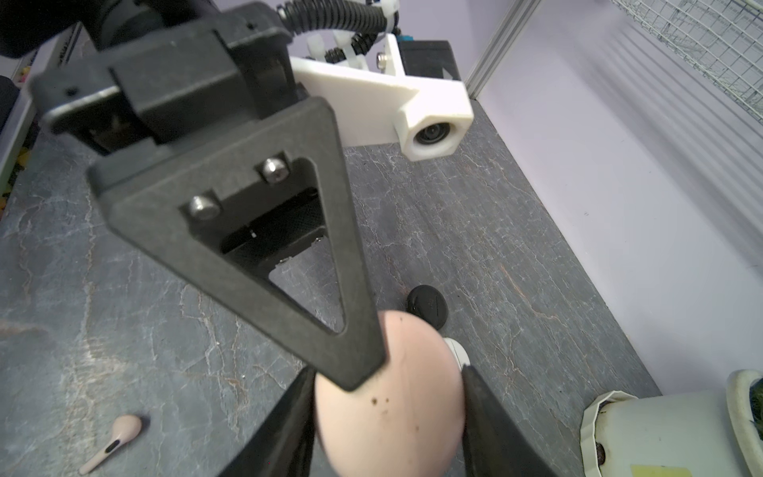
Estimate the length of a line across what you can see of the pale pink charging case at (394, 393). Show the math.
True size ~ 4.5 cm
Opposite edges: (315, 393), (463, 393)
Apparent size = 463 - 315 = 148 px
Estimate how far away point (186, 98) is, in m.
0.063
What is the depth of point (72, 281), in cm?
21.3
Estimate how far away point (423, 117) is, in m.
0.098
